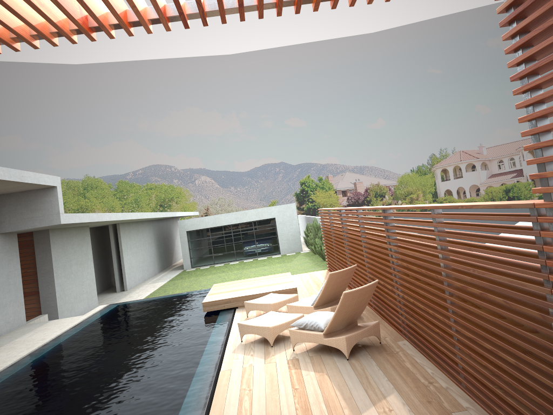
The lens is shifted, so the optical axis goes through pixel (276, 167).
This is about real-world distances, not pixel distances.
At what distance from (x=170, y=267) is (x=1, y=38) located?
28.1 meters

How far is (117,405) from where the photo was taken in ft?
17.9

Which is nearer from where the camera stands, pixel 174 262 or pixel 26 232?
pixel 26 232

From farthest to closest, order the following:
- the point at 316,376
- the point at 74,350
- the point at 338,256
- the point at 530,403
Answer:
the point at 338,256
the point at 74,350
the point at 316,376
the point at 530,403

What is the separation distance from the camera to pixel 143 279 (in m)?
23.8

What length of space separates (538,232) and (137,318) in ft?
31.5

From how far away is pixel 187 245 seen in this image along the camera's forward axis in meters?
27.1

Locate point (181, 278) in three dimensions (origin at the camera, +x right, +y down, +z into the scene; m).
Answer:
(-4.56, 5.32, 22.97)

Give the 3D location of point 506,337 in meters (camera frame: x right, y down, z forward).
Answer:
(1.66, 1.22, 3.44)

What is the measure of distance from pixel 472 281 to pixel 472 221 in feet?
112

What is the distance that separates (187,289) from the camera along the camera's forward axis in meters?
18.4

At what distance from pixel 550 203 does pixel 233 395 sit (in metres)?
3.94

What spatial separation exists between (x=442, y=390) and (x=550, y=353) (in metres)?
1.85

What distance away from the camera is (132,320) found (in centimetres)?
1051

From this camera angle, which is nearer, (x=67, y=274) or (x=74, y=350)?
(x=74, y=350)

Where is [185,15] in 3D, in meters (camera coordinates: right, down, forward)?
(-0.52, -0.86, 2.71)

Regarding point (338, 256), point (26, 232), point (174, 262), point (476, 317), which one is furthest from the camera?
point (174, 262)

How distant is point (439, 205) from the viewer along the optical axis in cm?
445

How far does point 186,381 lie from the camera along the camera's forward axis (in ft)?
19.4

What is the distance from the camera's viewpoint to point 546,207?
8.93 feet

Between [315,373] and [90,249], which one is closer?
[315,373]

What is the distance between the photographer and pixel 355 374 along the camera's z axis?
17.3 ft

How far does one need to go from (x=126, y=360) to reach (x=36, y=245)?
27.4ft
